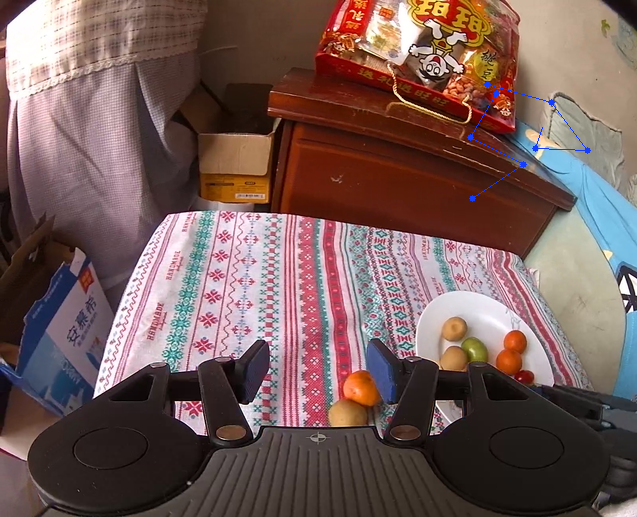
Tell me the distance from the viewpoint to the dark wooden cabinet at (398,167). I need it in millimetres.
343 millimeters
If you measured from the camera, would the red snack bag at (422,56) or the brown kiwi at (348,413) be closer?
the brown kiwi
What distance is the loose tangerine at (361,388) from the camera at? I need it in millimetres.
221 millimeters
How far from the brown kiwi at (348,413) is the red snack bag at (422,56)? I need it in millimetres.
529 millimeters
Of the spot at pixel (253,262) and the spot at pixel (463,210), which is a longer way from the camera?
the spot at pixel (463,210)
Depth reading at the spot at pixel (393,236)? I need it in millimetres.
386 millimeters
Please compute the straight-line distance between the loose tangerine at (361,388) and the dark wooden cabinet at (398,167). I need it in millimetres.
262 millimeters
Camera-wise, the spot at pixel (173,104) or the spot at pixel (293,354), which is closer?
the spot at pixel (293,354)
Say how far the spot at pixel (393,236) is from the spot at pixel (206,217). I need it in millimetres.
240 millimeters
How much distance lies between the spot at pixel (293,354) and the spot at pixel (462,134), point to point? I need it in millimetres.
353 millimeters
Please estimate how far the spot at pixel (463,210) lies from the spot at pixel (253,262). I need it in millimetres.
297 millimeters
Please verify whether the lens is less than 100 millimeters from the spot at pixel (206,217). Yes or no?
no
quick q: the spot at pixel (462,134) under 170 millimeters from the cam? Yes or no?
no
